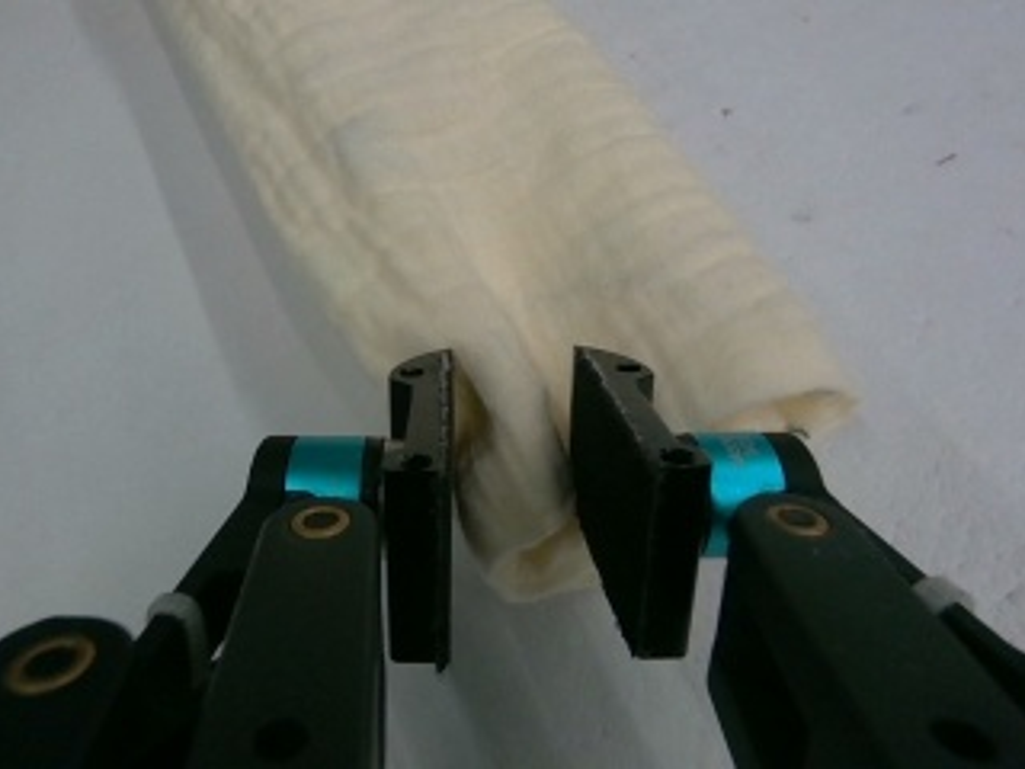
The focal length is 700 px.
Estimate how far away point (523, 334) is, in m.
0.117
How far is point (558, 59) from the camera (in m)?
0.155
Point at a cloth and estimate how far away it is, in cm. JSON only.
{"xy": [504, 229], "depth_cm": 13.2}
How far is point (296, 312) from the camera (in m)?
0.144
